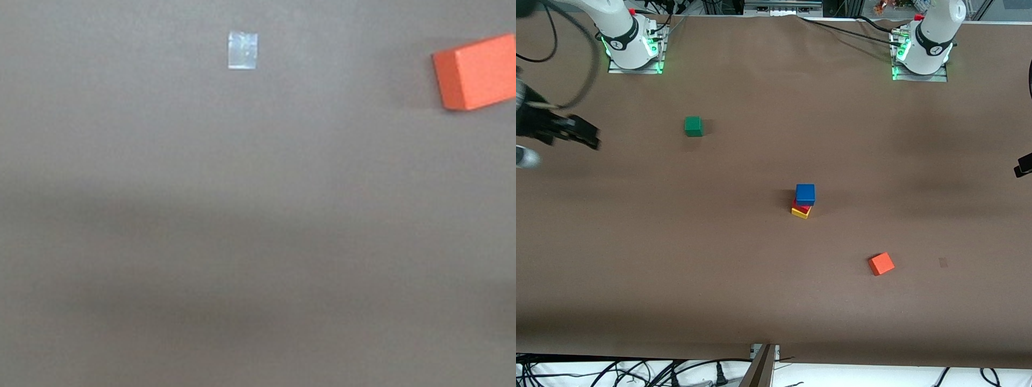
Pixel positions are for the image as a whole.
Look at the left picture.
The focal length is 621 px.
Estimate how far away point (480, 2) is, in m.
0.525
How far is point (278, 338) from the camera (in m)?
0.572
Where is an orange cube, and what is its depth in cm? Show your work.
Location: (480, 74)
Edges: (472, 43), (486, 105)
Apparent span = sqrt((486 - 472)**2 + (105 - 43)**2) = 64 px
Actual span ~ 5.1 cm
Depth = focal length * actual span / apparent span = 621 * 5.1 / 64 = 49.5 cm
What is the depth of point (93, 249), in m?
0.553
